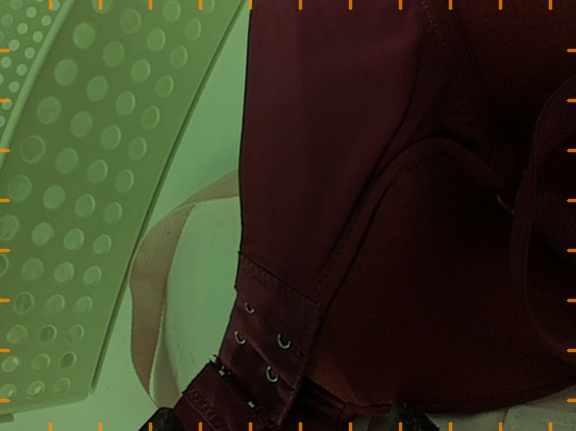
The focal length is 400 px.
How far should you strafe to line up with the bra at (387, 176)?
Right 24 mm.
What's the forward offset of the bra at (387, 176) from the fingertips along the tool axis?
28 mm.
